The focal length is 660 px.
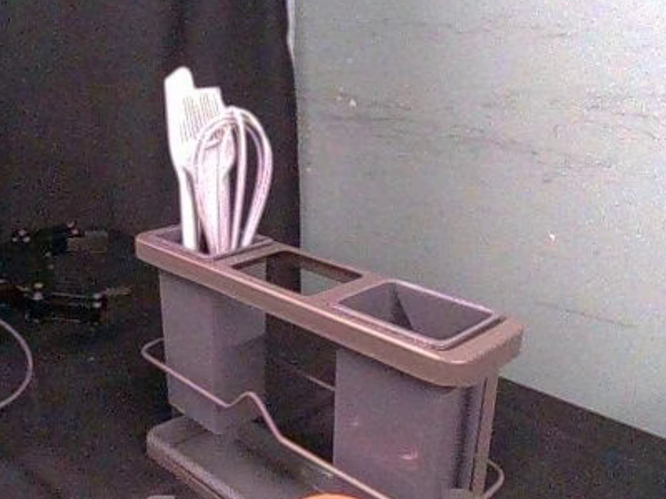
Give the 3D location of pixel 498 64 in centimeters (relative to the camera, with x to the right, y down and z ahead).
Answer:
(20.0, -22.6, 83.2)

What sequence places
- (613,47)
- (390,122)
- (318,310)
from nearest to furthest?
(318,310)
(613,47)
(390,122)

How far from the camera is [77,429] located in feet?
1.562

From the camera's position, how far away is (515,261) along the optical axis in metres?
0.879

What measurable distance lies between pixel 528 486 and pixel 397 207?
58.0 centimetres

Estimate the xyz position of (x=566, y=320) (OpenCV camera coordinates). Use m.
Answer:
(0.291, 0.090, 0.851)

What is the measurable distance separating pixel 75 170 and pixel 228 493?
68.5 cm

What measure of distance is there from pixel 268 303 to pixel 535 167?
0.588m

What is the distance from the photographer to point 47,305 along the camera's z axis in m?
0.461

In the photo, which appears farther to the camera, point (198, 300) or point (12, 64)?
point (12, 64)

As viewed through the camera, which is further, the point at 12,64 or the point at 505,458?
the point at 12,64

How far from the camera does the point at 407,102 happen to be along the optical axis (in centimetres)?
92.8

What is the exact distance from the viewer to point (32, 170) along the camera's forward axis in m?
0.901

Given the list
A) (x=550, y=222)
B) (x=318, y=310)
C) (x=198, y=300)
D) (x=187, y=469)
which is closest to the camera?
(x=318, y=310)

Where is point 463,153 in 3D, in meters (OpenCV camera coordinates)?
(0.170, -0.125, 0.891)

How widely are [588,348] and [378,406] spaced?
613 mm

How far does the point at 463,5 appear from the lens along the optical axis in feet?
2.766

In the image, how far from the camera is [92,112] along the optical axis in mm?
928

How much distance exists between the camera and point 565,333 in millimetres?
857

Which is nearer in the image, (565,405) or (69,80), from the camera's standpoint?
(565,405)

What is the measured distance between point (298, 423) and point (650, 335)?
0.488 meters

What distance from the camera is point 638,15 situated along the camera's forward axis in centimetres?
72.5

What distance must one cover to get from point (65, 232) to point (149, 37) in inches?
20.01
